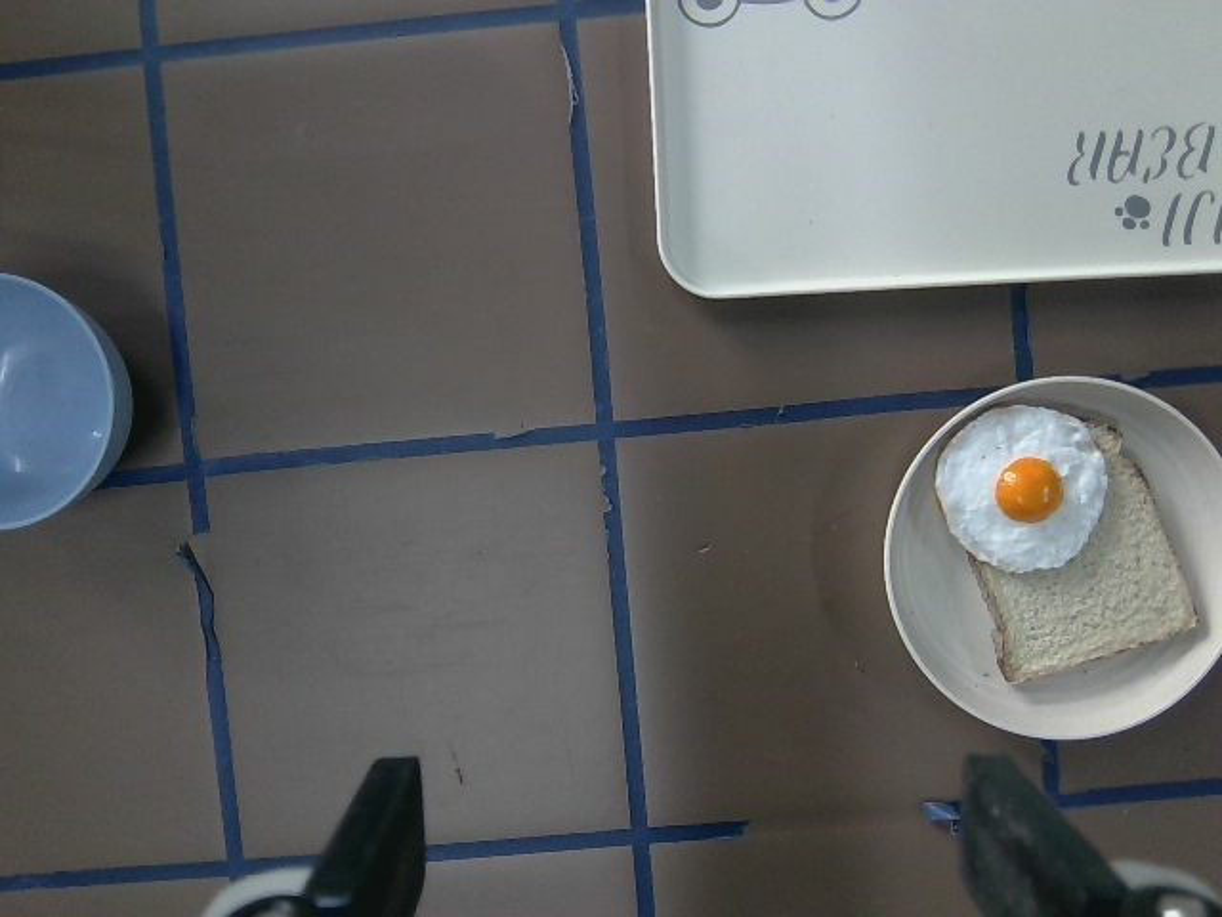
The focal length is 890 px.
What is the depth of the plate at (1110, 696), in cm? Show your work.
Real size ≈ 19.7 cm
Edges: (1053, 377), (1053, 738)
Size in the image = 738 − 377 = 361 px
Depth = focal length × real size ÷ size in the image = 890 × 19.7 ÷ 361 = 48.6 cm
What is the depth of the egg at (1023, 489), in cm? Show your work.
Real size ≈ 9.1 cm
Edges: (936, 489), (1106, 489)
Size in the image = 1106 − 936 = 170 px
Depth = focal length × real size ÷ size in the image = 890 × 9.1 ÷ 170 = 47.6 cm
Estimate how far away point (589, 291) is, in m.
0.504
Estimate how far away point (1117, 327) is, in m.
0.499
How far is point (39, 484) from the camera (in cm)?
49.9
